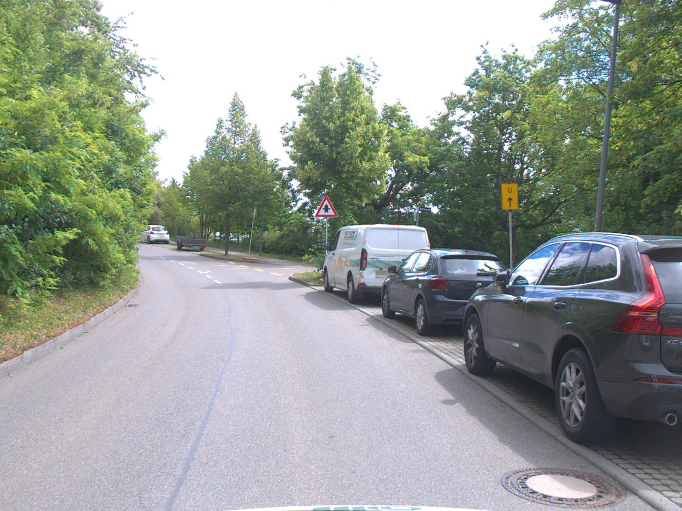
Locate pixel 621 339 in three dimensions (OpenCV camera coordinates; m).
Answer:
(2.07, 0.59, 5.12)

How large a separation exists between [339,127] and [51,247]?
15.6 meters

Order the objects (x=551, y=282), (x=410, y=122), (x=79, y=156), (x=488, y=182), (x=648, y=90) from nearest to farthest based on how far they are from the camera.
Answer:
(x=551, y=282)
(x=79, y=156)
(x=648, y=90)
(x=488, y=182)
(x=410, y=122)

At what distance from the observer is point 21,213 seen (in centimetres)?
995

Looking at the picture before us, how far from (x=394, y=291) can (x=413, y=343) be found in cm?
315

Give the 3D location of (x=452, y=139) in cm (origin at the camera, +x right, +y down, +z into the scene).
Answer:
(758, -752, 4682)

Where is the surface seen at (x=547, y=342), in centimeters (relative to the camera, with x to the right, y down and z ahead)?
(190, 76, 639)

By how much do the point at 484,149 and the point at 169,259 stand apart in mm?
20288

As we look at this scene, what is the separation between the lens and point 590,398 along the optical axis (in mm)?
5470

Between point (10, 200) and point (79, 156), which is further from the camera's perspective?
point (79, 156)

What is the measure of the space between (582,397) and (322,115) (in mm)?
20131

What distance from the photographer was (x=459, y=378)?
8317mm

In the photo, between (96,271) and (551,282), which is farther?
(96,271)

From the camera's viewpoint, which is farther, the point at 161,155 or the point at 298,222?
the point at 298,222

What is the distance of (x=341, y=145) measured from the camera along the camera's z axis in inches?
1006

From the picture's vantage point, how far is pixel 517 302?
7.09 m

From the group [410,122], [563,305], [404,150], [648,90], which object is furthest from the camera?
[410,122]

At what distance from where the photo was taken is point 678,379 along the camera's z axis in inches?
188

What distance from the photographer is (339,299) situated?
18.7 m

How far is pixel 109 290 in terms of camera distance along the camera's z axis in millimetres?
16388

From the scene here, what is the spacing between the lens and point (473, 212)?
1728 inches

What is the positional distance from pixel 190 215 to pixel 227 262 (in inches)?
1006

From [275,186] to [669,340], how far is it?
39.1 metres
